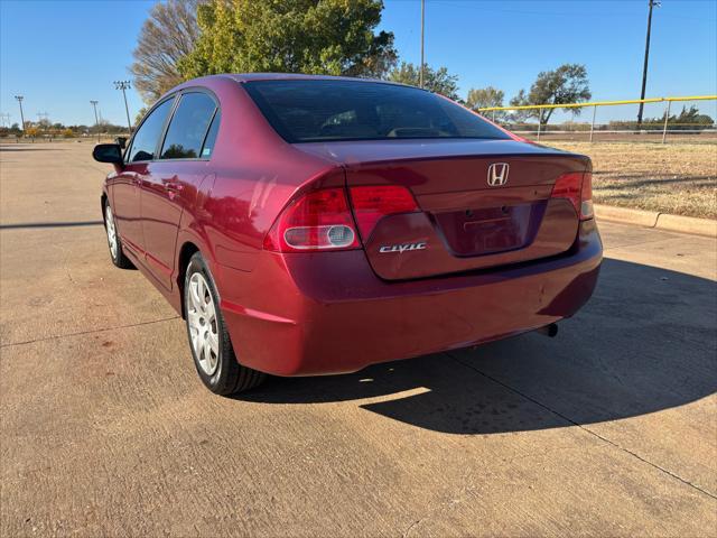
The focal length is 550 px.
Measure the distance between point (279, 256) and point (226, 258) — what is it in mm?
390

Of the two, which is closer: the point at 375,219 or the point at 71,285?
the point at 375,219

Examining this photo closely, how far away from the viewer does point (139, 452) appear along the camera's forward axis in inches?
93.1

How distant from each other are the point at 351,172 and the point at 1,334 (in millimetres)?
2969

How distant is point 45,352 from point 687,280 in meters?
4.94

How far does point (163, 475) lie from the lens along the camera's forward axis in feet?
7.25

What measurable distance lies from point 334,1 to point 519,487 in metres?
29.9

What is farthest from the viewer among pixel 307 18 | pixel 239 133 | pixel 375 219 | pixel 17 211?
pixel 307 18

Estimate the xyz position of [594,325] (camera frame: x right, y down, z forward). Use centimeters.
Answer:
(161, 39, 378)

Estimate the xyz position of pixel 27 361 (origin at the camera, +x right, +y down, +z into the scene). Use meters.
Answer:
(-1.95, 0.54, 3.25)

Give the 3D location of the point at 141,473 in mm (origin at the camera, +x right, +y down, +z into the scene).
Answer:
(-872, 822, 2225)

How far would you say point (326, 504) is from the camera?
2045 millimetres

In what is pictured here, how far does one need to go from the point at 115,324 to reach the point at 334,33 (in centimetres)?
2773

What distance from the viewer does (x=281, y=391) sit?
2900 millimetres

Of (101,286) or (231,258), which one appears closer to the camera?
(231,258)

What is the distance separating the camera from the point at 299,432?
2.52 m

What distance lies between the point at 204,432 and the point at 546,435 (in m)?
1.55

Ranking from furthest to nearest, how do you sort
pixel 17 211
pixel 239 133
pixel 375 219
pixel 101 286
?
1. pixel 17 211
2. pixel 101 286
3. pixel 239 133
4. pixel 375 219

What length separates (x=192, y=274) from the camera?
111 inches

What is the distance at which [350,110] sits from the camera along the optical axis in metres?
2.83

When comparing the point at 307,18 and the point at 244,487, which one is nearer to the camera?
the point at 244,487

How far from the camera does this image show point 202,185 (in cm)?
265

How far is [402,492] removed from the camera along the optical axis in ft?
6.94
